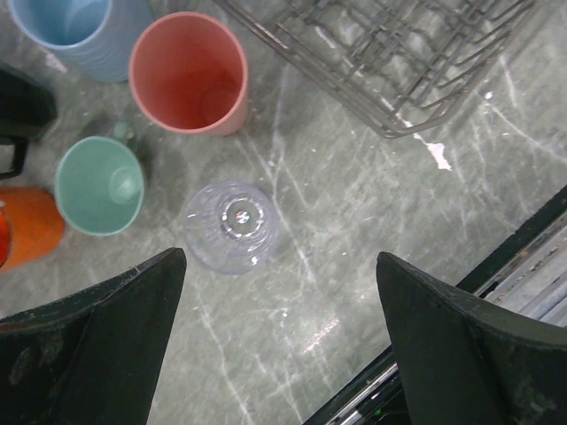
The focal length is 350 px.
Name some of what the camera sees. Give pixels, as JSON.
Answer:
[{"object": "clear glass", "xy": [232, 226]}]

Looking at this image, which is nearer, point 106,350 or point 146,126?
point 106,350

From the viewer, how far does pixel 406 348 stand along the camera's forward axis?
0.386 ft

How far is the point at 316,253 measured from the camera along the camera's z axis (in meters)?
0.40

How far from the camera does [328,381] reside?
0.41 m

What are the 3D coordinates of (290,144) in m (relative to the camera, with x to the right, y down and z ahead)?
(0.008, -0.077, 0.383)

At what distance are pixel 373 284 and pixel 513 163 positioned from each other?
20.6 centimetres

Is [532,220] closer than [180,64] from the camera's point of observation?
No

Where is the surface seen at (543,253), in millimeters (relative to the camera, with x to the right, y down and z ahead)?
(297, 44, 391)

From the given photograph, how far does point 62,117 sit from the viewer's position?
1.260ft

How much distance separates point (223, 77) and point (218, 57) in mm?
45

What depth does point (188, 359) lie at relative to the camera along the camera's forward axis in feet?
1.35

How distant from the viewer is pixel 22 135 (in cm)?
34.2

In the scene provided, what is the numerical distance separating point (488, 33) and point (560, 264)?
0.27m

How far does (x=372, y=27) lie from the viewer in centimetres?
36.8

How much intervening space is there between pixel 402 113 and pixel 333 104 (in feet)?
0.25

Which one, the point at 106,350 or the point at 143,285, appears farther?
the point at 143,285

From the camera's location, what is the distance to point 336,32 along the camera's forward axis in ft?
1.21
